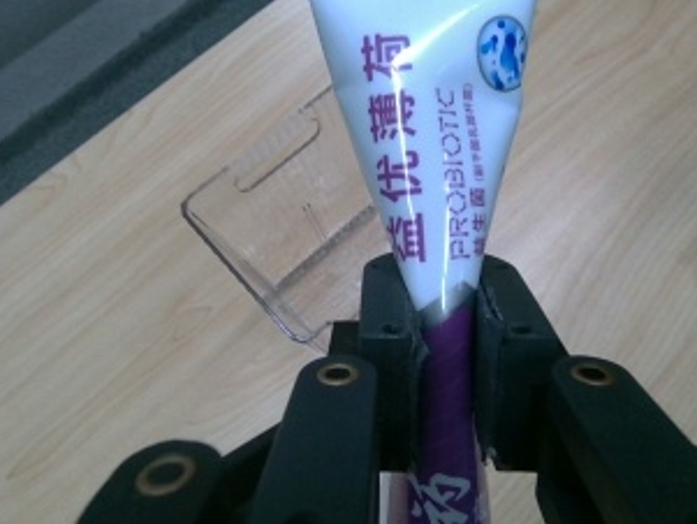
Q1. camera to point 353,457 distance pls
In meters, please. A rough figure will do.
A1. Point 353,457 is at a depth of 0.06 meters.

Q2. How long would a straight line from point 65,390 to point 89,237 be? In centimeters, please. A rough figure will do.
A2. Measured point to point, point 65,390 and point 89,237 are 11 centimeters apart.

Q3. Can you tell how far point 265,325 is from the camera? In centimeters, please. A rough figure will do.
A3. The camera sees point 265,325 at a depth of 33 centimeters.

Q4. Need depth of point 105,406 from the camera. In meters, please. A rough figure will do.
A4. The z-distance from the camera to point 105,406 is 0.33 meters.

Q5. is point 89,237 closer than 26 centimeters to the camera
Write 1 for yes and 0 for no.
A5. 0

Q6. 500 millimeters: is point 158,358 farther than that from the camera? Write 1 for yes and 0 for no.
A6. 0

